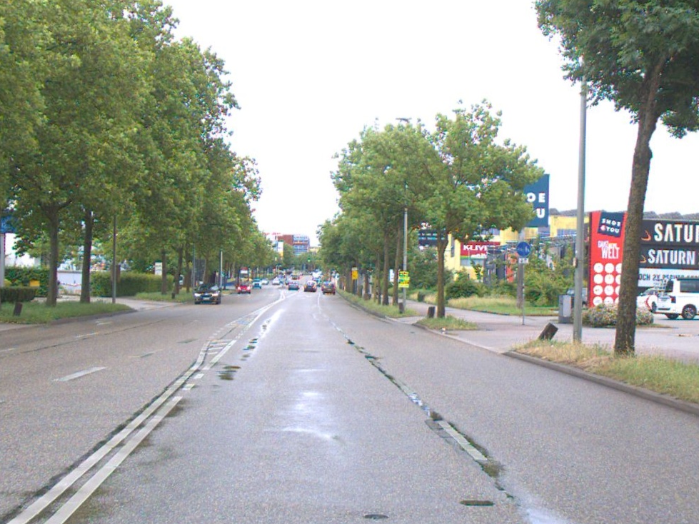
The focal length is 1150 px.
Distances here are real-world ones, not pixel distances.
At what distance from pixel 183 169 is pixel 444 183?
1281cm

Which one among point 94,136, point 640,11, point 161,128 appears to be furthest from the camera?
point 161,128

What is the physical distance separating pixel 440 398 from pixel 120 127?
29162 mm

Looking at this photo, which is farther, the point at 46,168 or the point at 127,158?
the point at 46,168

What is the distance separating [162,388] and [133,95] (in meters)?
27.3

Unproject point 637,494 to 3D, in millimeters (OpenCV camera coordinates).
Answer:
(2130, 1636, 8511)

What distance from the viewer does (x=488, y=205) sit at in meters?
43.9

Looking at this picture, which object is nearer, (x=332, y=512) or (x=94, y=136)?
(x=332, y=512)

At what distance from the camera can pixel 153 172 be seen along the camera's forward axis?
50.2 meters

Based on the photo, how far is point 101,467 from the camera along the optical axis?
31.5ft

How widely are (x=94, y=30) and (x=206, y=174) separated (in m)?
15.1

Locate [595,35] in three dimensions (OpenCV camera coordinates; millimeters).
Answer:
(4020, -3520, 18909)

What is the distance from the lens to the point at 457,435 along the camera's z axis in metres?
11.8

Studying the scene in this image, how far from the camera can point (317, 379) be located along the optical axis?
18.5m

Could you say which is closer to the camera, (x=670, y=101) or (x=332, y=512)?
(x=332, y=512)

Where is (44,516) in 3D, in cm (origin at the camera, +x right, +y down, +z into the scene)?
(-200, 159, 753)

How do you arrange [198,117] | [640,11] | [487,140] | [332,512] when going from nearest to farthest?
[332,512], [640,11], [487,140], [198,117]

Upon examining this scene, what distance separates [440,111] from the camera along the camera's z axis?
46.8 meters

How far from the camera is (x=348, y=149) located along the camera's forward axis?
7621 centimetres

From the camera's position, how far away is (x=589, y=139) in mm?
24976

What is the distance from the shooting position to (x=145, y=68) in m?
47.7

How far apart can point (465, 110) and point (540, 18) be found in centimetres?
2224

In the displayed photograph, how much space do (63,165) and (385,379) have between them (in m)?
29.2
